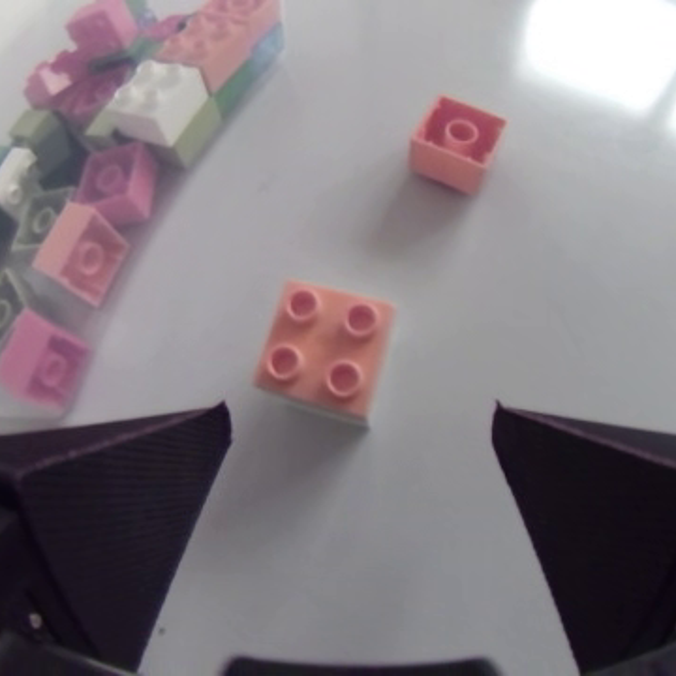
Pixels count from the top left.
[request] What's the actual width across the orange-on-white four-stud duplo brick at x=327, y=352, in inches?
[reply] ~1.2 inches
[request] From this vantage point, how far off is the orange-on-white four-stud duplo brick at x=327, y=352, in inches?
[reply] ~4.3 inches
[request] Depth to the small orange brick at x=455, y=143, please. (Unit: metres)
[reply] ~0.156 metres
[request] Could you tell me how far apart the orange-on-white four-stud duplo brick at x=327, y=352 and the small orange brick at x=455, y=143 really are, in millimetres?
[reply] ~100 millimetres
